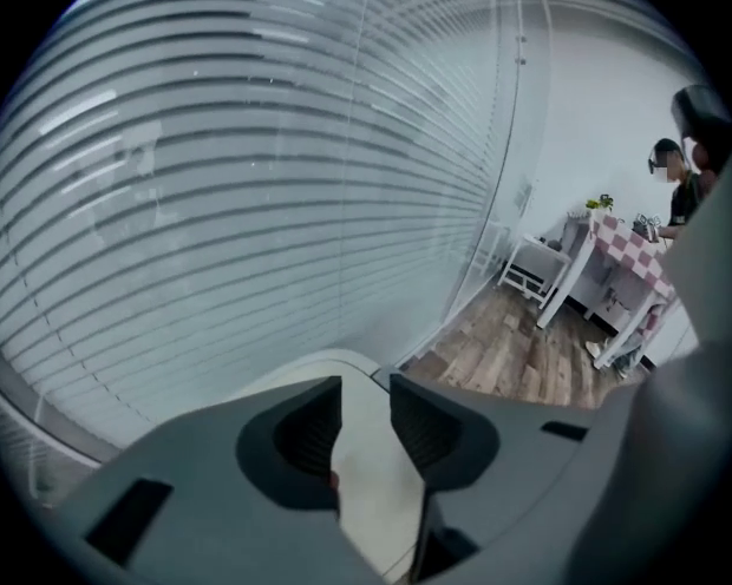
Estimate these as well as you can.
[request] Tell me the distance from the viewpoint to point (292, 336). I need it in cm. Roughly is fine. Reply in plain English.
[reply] The estimated depth of point (292, 336) from the camera is 23 cm.
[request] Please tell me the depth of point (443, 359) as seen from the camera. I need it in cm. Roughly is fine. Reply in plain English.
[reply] In camera coordinates, point (443, 359) has a depth of 64 cm.
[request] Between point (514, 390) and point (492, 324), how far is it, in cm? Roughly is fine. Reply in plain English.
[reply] The distance separating point (492, 324) and point (514, 390) is roughly 36 cm.
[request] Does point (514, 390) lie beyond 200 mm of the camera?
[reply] yes
